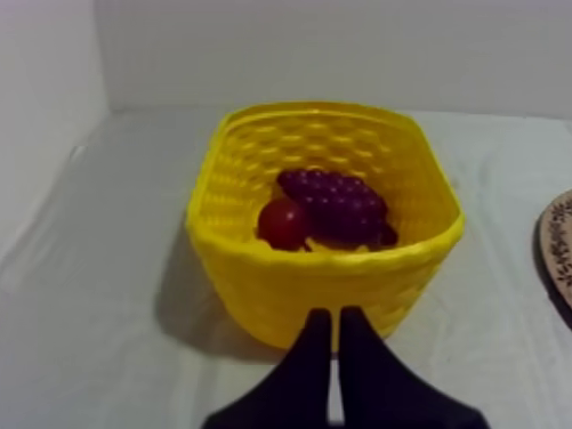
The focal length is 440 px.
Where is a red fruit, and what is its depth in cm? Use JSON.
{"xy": [283, 224], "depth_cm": 38.5}
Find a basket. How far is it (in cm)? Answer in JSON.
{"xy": [361, 140], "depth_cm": 43.4}
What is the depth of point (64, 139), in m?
0.53
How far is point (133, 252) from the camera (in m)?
0.41
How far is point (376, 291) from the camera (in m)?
0.27
